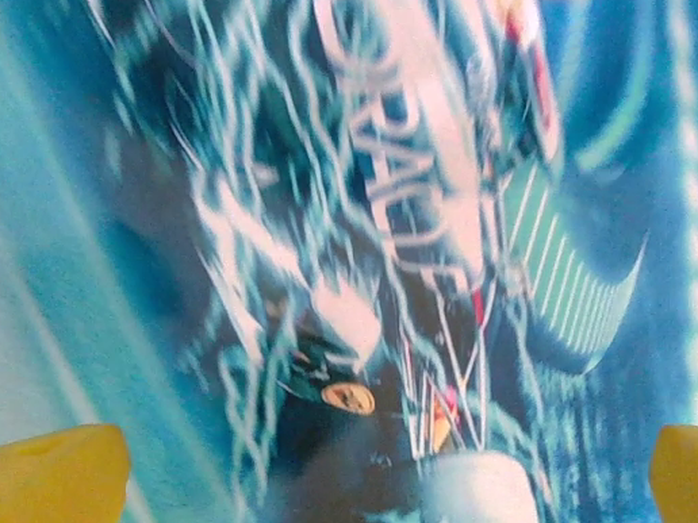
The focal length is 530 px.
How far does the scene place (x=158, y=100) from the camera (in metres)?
0.131

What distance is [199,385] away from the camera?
0.437ft

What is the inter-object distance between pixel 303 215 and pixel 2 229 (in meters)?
0.069

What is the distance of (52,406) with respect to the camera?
0.399 feet

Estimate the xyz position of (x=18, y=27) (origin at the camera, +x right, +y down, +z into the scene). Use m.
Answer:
(-0.073, -0.052, 0.120)

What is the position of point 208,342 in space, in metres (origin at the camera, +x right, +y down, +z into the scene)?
(-0.035, 0.020, 0.135)

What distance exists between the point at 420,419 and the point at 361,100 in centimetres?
9.5

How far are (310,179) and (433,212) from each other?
0.131 ft

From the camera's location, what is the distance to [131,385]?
0.419ft

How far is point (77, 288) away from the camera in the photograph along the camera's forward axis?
0.124 meters

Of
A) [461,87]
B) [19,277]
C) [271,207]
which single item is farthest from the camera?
[461,87]

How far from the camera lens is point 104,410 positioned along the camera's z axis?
0.412ft

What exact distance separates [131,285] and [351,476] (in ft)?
0.254

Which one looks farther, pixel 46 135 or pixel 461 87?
pixel 461 87

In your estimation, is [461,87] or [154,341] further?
[461,87]

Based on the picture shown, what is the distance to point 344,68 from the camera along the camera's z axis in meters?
0.151

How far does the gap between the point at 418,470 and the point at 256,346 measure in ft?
0.204

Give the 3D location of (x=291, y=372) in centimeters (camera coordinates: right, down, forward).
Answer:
(-1.5, 2.9, 14.3)

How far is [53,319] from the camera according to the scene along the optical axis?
122mm

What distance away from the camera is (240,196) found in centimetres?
13.9

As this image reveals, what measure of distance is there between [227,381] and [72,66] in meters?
0.083

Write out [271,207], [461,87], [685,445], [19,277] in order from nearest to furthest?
[685,445] → [19,277] → [271,207] → [461,87]

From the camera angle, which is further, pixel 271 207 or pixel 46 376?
pixel 271 207
